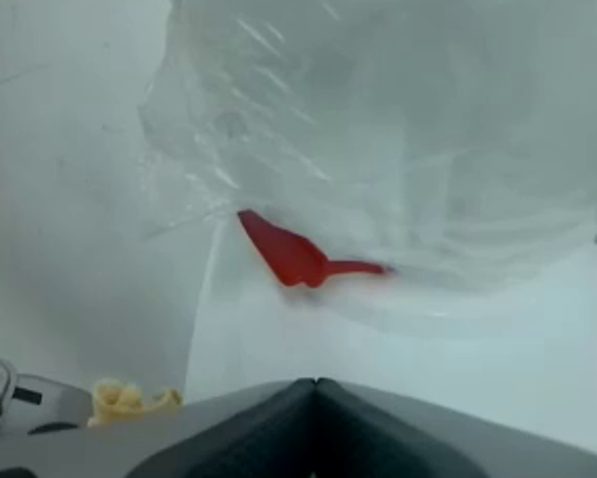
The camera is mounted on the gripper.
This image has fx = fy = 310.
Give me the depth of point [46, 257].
approximately 29.1 cm

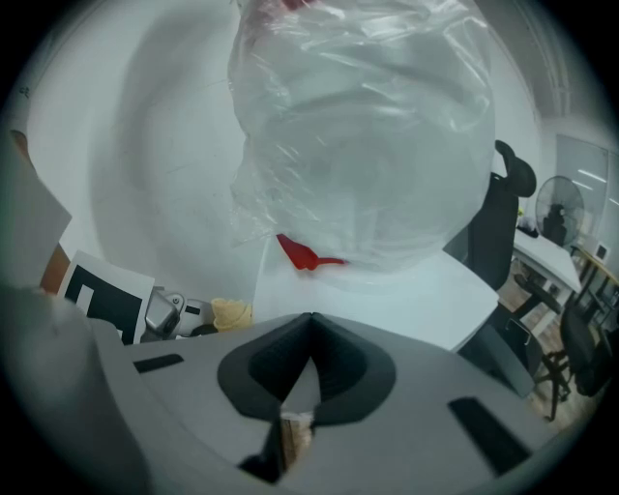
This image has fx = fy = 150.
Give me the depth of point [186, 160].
approximately 20.8 cm

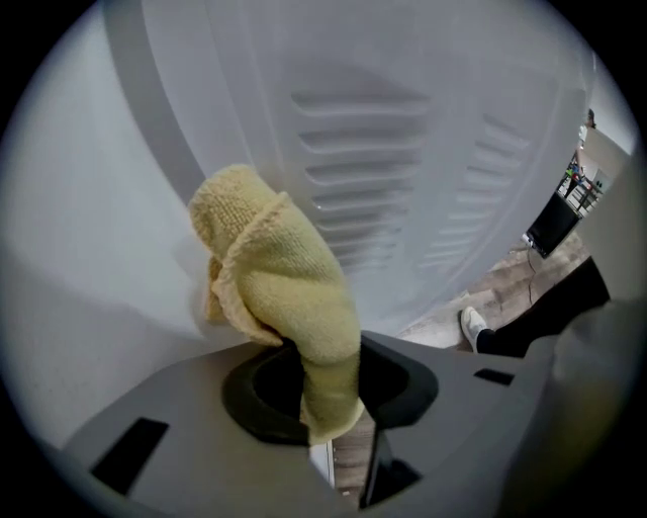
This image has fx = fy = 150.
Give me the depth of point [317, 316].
approximately 6.3 cm

